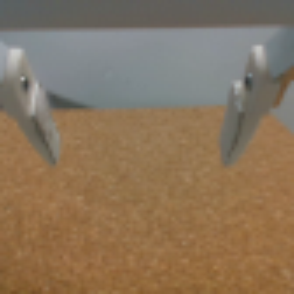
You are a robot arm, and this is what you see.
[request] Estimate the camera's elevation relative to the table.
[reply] The camera is at 0.234 metres.
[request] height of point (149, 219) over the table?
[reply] Its height is 0.000 metres.
